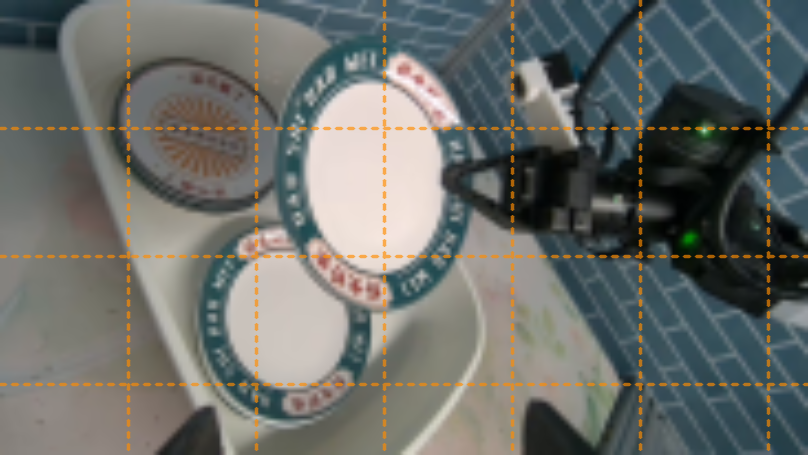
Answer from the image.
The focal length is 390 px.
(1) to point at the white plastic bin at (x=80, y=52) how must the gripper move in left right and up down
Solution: Slide 252 millimetres to the left and 36 millimetres up.
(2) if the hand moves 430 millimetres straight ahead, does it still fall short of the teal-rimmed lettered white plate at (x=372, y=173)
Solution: no
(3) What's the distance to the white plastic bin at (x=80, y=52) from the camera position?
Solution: Estimated at 348 millimetres.
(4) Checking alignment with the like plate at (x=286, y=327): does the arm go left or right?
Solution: Should be left.
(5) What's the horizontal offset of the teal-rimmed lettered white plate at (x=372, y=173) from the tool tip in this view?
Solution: It's 4 millimetres to the right.
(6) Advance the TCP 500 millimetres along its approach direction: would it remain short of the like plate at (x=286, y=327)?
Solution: no
